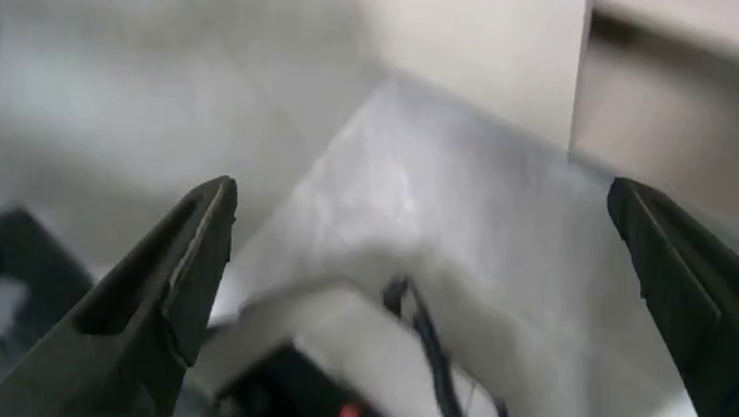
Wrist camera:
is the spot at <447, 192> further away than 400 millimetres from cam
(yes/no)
yes
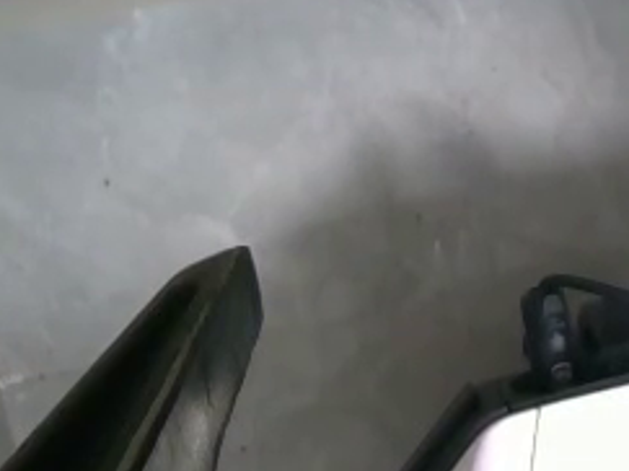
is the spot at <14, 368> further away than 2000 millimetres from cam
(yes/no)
no
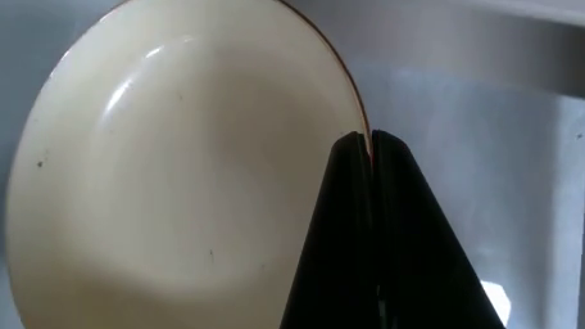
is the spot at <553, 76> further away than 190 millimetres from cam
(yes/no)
yes
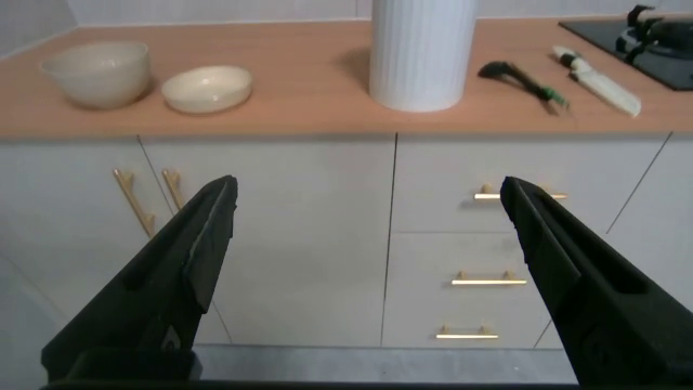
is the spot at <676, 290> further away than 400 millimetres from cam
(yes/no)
yes
